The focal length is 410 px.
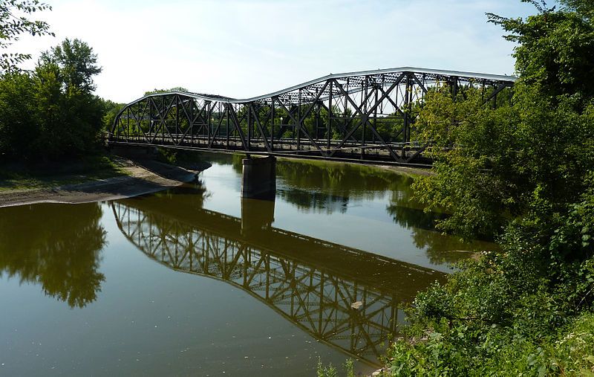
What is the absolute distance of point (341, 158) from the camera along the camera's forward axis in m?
36.3

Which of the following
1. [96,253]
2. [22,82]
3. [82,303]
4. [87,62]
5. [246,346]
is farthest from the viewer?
[87,62]

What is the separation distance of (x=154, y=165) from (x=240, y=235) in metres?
35.9

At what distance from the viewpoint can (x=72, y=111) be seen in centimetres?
5131

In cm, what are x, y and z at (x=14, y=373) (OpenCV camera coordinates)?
(-811, 531, 1190)

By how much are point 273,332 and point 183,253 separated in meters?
12.8

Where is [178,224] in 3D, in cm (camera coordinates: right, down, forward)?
(-969, 298, 3391)

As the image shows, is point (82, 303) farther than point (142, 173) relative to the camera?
No

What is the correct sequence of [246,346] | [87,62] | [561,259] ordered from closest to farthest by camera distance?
[561,259]
[246,346]
[87,62]

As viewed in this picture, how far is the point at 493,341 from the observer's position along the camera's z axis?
863cm

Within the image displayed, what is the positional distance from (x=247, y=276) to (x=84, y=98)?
4469 cm

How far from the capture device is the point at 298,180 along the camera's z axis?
6044 centimetres

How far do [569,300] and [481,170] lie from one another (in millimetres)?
5544

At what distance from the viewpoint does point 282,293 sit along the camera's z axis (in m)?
19.3

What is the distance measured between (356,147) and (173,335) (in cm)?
2418

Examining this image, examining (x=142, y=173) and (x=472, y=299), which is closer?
(x=472, y=299)

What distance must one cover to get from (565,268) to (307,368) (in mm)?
7585

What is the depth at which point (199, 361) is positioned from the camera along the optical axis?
1275 cm

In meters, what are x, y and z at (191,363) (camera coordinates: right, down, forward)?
(-3.19, 5.32, 12.57)

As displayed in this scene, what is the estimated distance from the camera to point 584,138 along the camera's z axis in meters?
11.8

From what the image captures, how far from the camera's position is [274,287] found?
20.1m

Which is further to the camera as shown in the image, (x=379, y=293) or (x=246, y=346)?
(x=379, y=293)

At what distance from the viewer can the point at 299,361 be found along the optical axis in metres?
13.0
